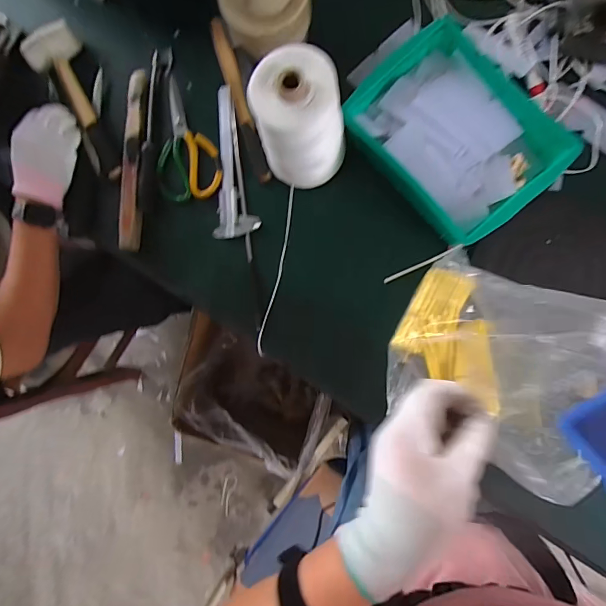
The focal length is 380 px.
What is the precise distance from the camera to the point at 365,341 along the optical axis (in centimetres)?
62.0

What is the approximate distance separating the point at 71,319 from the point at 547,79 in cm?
92.4

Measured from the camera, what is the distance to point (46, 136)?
0.570 m

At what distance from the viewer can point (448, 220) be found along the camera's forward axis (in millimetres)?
469

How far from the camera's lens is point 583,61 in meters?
0.517

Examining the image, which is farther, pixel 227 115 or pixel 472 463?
pixel 227 115

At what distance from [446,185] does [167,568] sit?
1496 mm

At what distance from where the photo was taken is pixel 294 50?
0.399 metres

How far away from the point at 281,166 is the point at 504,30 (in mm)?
364

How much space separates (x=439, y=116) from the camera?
48.8cm

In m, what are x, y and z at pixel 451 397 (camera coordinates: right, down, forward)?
(0.109, 0.069, 0.282)

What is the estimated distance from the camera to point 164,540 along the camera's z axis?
132.5cm

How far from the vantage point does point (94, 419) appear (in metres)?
1.359

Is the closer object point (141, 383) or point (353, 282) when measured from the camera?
point (353, 282)

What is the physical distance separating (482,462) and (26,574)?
5.679 feet

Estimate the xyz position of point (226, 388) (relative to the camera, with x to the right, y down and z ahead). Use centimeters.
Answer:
(-22.9, 25.7, 115.0)

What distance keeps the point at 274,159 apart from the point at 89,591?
1.604 m

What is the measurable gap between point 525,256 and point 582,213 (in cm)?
9.0

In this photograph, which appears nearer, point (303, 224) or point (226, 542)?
point (303, 224)

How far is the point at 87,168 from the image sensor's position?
58.7 centimetres

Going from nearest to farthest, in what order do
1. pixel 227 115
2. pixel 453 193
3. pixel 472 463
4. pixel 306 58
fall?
pixel 472 463 → pixel 306 58 → pixel 453 193 → pixel 227 115

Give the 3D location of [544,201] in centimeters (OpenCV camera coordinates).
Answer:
(32.3, -13.6, 51.3)

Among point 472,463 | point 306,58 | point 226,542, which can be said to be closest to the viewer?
point 472,463
